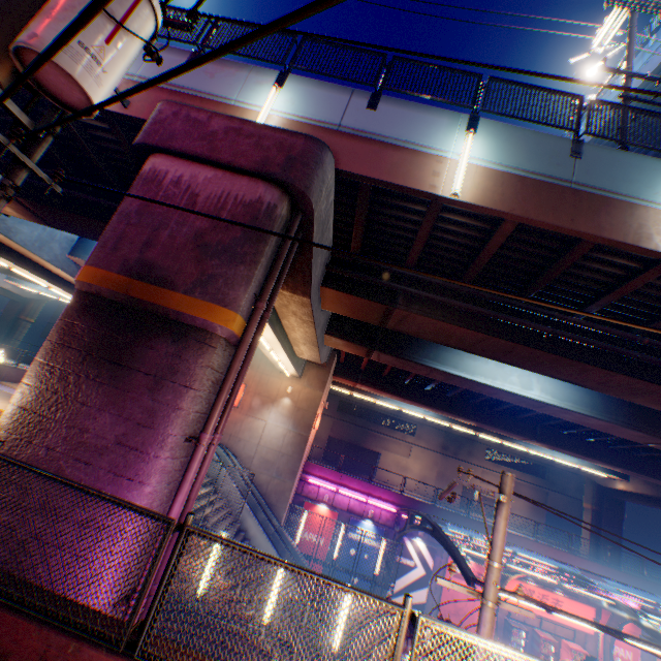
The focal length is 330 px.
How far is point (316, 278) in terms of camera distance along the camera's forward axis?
959cm

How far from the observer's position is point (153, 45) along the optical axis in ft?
14.5

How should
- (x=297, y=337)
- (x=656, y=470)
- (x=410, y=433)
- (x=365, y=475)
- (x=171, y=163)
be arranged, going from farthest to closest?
(x=410, y=433) > (x=365, y=475) > (x=656, y=470) > (x=297, y=337) > (x=171, y=163)

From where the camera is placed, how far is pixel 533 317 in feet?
33.9

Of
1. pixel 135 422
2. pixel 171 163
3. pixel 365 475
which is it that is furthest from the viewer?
pixel 365 475

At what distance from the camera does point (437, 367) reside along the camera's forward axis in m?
15.4

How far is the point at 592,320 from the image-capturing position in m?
10.3

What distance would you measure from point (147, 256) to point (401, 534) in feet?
72.9

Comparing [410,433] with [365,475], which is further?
[410,433]

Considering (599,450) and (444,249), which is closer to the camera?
(444,249)

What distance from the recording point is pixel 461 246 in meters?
9.41

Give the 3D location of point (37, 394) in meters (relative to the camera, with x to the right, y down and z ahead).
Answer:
(-4.96, 1.08, 5.60)

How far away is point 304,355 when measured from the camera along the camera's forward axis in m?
18.0

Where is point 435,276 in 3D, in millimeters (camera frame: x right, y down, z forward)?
(1035, -535, 3264)

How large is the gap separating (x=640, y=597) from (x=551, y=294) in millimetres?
18612

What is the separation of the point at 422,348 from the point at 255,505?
496 inches

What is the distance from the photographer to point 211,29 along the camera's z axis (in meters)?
9.02

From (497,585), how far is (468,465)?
44.7 meters

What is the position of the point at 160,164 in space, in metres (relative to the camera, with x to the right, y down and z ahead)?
(-3.57, -3.49, 6.95)

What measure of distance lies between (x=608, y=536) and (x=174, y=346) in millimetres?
43647

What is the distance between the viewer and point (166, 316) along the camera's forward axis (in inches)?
236

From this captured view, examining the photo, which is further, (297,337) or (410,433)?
(410,433)

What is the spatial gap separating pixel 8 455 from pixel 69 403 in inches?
78.5
